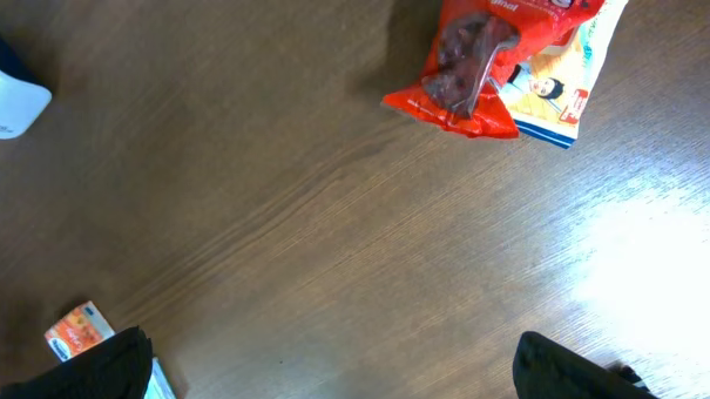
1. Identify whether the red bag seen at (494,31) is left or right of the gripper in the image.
right
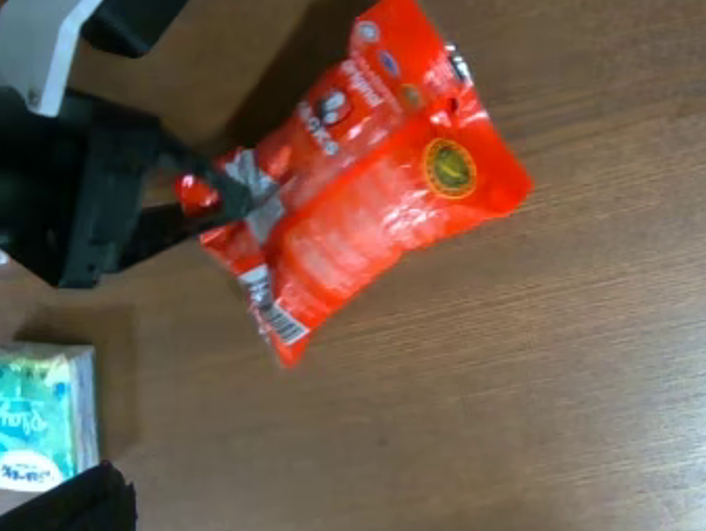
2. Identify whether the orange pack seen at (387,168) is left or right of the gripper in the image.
left
